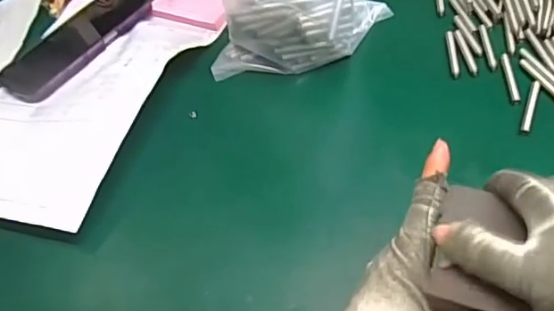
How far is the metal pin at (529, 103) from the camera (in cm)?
45.6
